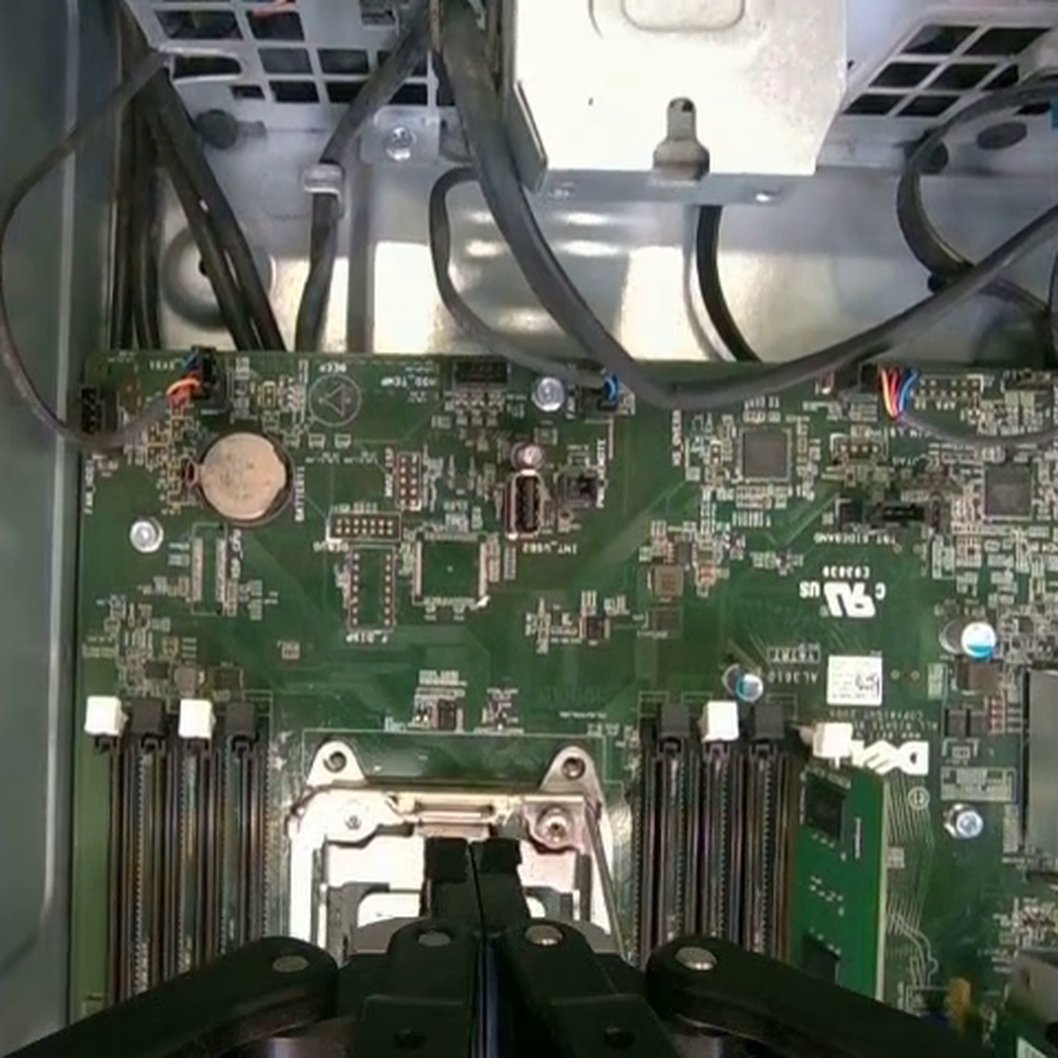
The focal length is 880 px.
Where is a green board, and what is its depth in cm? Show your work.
Position in the image: (479, 583)
Opposite edges: (78, 681), (1022, 691)
Size in the image = √((1022 - 78)² + (691 - 681)²) = 944 px
Real size ≈ 22.4 cm
Depth = focal length · real size / size in the image = 880 · 22.4 / 944 = 20.9 cm
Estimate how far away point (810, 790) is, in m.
0.191
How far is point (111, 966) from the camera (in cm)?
20.3
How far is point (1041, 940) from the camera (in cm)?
20.4
